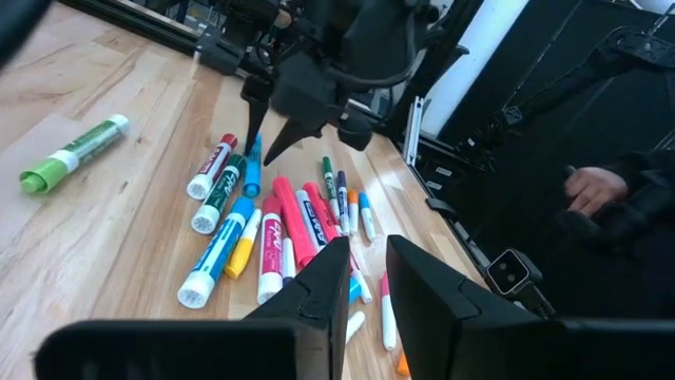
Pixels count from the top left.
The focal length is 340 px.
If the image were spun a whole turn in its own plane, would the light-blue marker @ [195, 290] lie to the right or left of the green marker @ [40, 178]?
right
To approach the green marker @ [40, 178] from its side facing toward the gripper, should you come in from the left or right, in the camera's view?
right
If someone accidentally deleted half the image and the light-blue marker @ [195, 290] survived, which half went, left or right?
right
